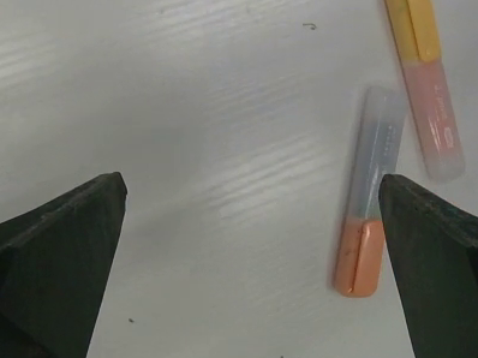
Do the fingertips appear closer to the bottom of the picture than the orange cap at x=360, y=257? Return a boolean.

false

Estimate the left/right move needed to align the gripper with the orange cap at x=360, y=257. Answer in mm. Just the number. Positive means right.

+55

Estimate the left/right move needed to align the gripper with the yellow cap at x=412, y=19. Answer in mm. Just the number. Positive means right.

+83

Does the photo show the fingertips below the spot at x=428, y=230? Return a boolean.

false

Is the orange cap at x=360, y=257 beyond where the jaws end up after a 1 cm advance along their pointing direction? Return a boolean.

true

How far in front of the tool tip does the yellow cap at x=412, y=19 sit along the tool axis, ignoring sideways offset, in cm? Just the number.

12.5

